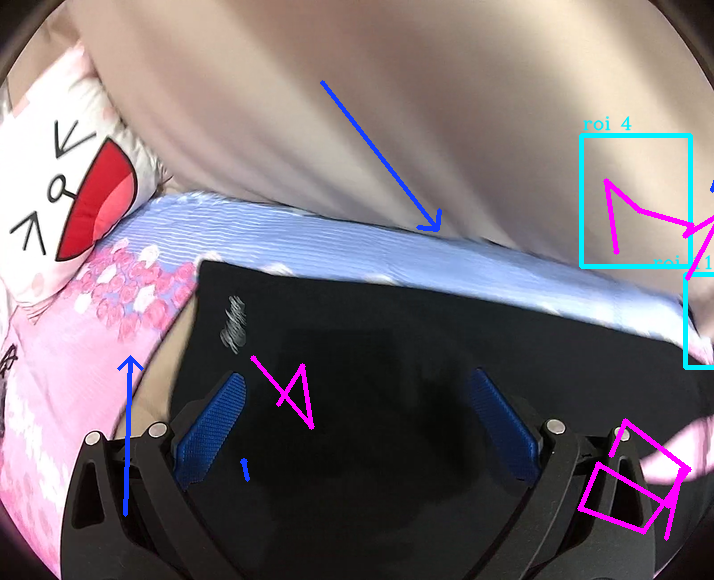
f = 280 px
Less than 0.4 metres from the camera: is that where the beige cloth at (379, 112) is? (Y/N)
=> Y
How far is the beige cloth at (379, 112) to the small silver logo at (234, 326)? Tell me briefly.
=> Just about 0.223 metres.
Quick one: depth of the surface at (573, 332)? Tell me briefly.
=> Roughly 0.231 metres from the viewpoint.
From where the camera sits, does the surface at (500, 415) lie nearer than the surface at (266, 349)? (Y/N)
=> Y
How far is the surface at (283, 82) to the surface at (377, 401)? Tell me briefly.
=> Close to 0.279 metres.
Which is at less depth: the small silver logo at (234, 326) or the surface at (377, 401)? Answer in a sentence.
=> Pretty sure it's the surface at (377, 401).
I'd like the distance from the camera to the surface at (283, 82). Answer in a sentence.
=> It's 0.187 metres away.
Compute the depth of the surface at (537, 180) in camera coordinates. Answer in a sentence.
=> The depth is 0.184 metres.
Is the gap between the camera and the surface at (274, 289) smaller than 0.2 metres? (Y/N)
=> N
